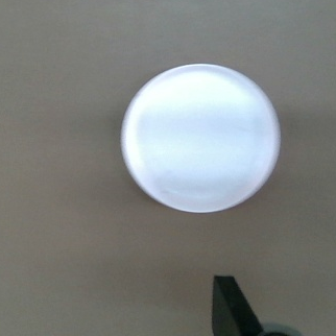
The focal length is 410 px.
For the jaws to reach the pink plate located at [201, 139], they need to travel 10.9 cm to the right, 1.8 cm up and 34.0 cm forward.
